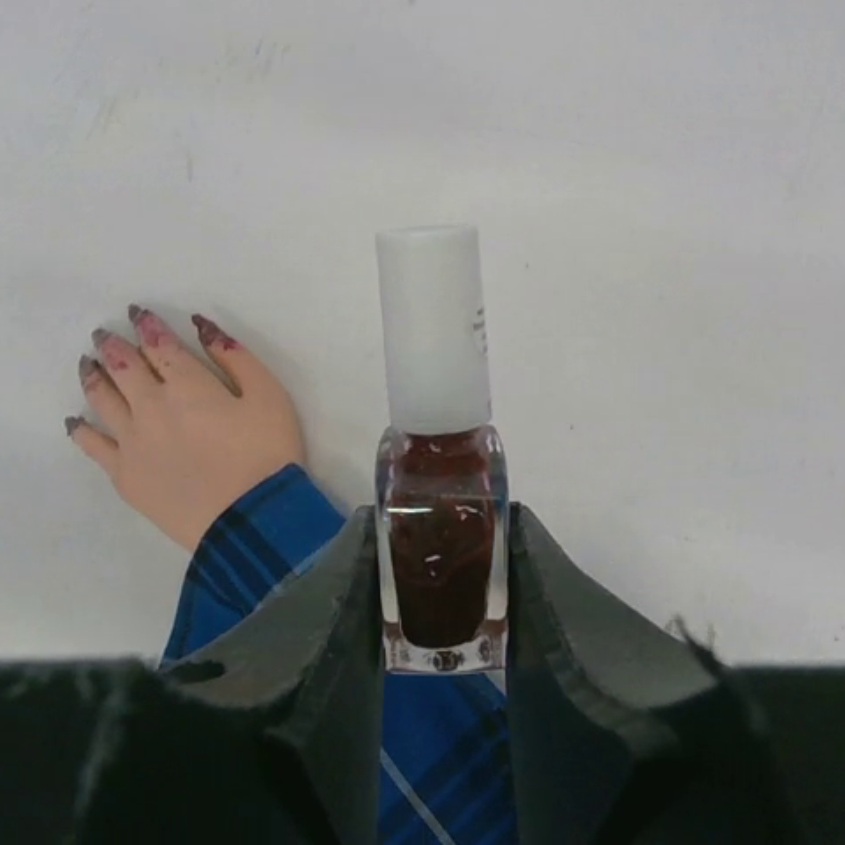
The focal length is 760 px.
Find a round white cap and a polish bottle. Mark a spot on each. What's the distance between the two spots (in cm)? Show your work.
Round white cap: pixel (430, 254), depth ≈ 10.8 cm
Polish bottle: pixel (440, 458), depth ≈ 11.5 cm
Offset across the image ≈ 2.9 cm
Depth offset = 11.5 − 10.8 = 0.7 cm
Total distance = √(offset across the image² + depth offset²) = √(2.9² + 0.7²) = 3.0 cm
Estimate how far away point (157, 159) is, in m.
0.458
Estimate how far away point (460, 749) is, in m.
0.264
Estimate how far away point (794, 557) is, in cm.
29.4
